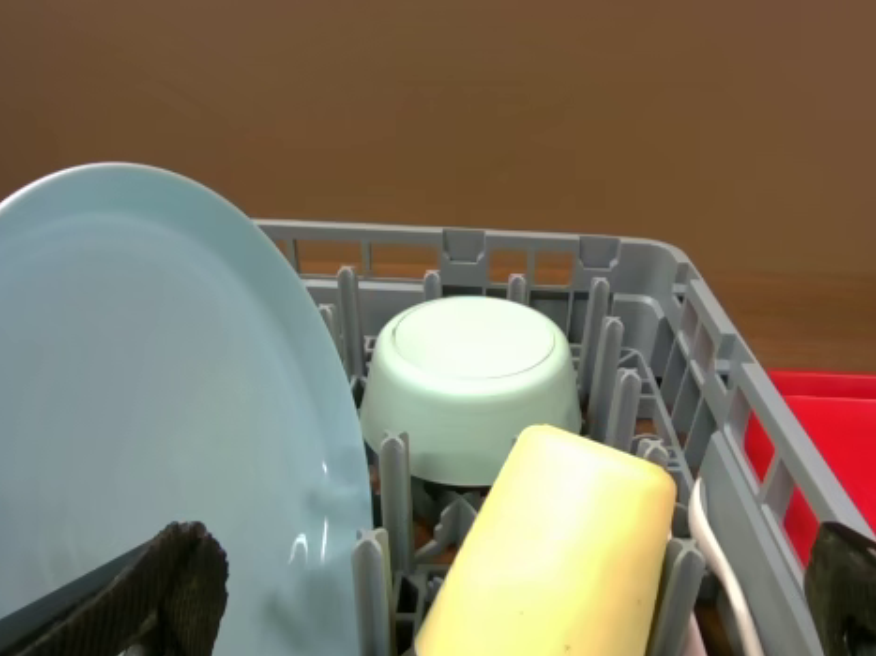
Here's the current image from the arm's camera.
Prompt: whats the distance to the plate seen at (134, 402) from the gripper fingers
(A) 20.4 cm (B) 12.6 cm
Response: B

Prompt: Does the bowl seen at (471, 366) lie on the left-hand or right-hand side of the gripper?
(A) right (B) left
Response: B

Prompt: tcp to the yellow cup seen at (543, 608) along the approach axis, how far
(A) 7.2 cm (B) 10.8 cm (C) 3.3 cm (D) 4.9 cm
Response: D

Prompt: Suppose you drive the end effector forward by 43 cm. Would you still come up short of the bowl seen at (471, 366)?
(A) No (B) Yes
Response: A

Prompt: Is the yellow cup higher or lower than the gripper's aim point in the wrist camera, and by what distance?
(A) down: 7.0 cm (B) up: 7.0 cm
Response: A

